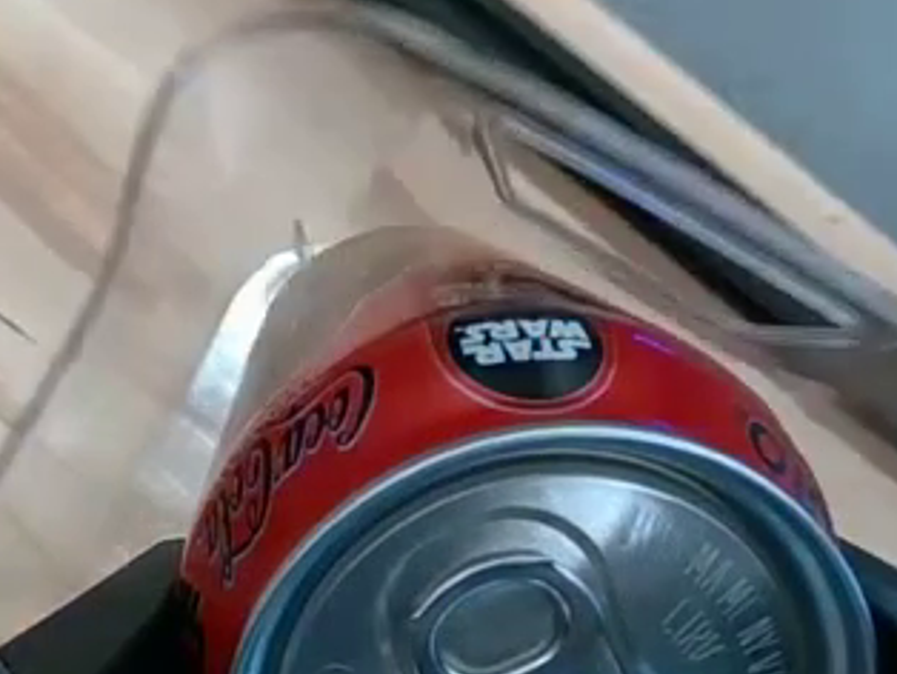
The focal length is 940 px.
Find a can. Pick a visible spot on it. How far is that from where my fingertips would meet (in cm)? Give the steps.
Where the fingertips would meet: at (457, 583), depth ≈ 10.9 cm
Can: at (524, 589), depth ≈ 7.4 cm
Ahead = object depth - fingertip depth = 7.4 - 10.9 = -3.5 cm
Right of the fingertips ≈ 0.2 cm
Down from the fingertips ≈ -0.5 cm
Distance = √(ahead² + right² + down²) = √((-3.5)² + 0.2² + (-0.5)²) = 3.5 cm
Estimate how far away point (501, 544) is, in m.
0.073
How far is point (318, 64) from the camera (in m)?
0.257
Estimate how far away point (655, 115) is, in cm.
25.0
